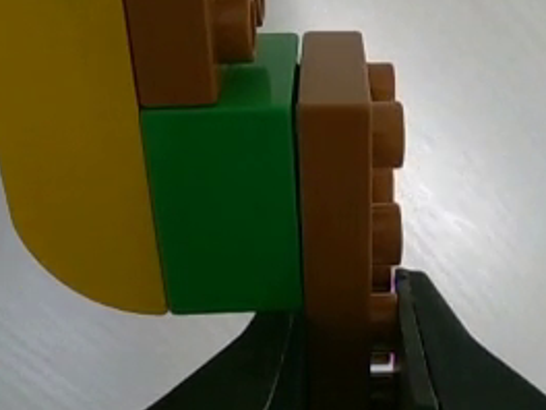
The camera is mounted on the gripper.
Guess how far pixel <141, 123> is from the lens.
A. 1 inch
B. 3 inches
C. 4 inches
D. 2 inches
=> C
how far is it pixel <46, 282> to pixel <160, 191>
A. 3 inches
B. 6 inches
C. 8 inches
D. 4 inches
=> B
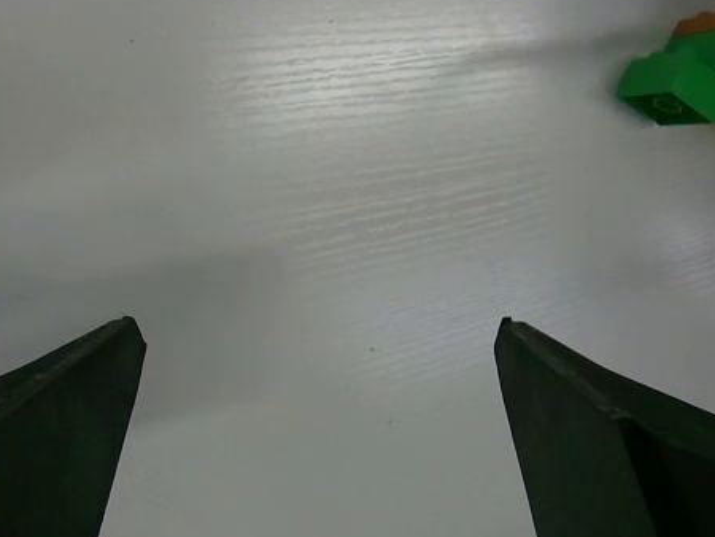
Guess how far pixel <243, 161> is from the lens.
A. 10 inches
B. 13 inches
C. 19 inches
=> A
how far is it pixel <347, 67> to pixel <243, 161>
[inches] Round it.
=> 2 inches
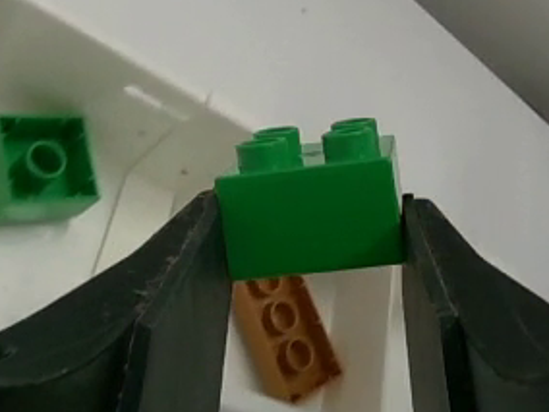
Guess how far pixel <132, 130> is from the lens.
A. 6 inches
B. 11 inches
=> B
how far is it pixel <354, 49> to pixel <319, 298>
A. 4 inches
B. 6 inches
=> B
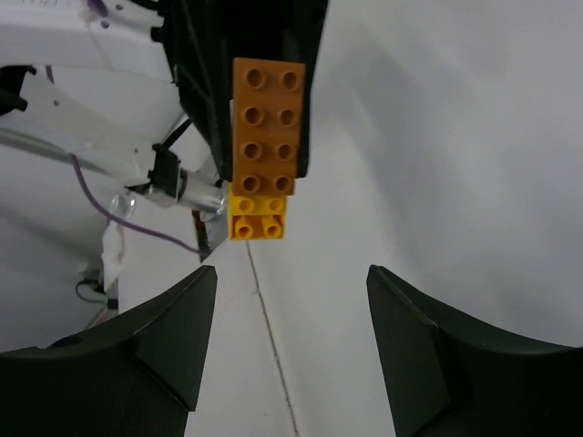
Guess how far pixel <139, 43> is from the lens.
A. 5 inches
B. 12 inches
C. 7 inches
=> B
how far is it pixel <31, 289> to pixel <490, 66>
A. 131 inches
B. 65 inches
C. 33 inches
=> B
